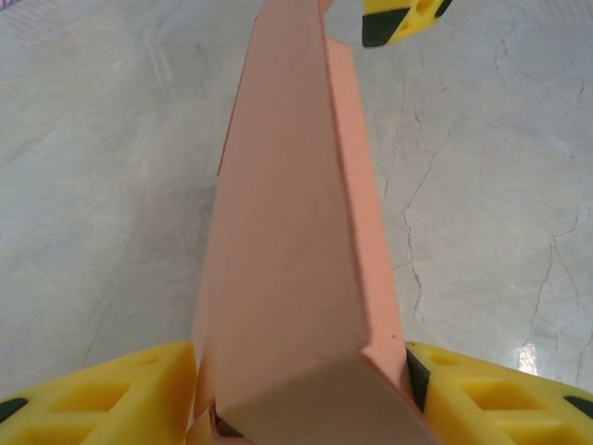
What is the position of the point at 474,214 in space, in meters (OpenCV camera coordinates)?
(0.112, -0.006, 0.220)

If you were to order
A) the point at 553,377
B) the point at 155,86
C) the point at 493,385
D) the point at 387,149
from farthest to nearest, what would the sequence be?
the point at 155,86 > the point at 387,149 > the point at 553,377 > the point at 493,385

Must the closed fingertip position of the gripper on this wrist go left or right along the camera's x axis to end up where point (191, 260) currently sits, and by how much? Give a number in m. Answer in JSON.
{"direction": "left", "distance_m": 0.057}

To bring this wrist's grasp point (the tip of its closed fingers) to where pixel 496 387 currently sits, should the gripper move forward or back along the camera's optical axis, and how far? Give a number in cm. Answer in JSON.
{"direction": "back", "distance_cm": 2.3}

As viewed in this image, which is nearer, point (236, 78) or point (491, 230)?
point (491, 230)

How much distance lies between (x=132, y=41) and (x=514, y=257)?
14.97 inches

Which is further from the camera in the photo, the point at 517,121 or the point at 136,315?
the point at 517,121

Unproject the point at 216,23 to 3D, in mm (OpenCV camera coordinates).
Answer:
(-79, -210, 379)

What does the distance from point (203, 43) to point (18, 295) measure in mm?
275

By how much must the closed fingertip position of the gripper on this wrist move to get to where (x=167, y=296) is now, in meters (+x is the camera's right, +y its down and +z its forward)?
(-0.066, 0.003, 0.098)

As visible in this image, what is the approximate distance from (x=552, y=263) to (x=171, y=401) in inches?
8.24

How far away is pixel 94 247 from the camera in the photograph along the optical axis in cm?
20.9

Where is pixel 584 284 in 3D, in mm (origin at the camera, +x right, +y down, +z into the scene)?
(155, 32, 191)

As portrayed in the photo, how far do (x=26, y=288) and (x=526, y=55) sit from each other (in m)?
0.430

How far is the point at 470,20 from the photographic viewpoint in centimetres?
37.5

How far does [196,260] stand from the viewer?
8.01 inches

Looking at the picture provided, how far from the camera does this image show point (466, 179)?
0.238 metres

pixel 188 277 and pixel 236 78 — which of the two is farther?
pixel 236 78

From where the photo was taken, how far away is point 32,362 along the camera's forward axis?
17.0cm

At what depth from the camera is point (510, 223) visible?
21.5cm

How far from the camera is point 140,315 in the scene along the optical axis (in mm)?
184

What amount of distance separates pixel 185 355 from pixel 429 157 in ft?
0.720

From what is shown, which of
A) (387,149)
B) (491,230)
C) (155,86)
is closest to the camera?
(491,230)

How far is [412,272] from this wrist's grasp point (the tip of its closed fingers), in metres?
0.123

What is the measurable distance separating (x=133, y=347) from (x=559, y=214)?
9.90 inches

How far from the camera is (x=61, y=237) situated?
21.4cm

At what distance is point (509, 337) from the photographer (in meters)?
0.174
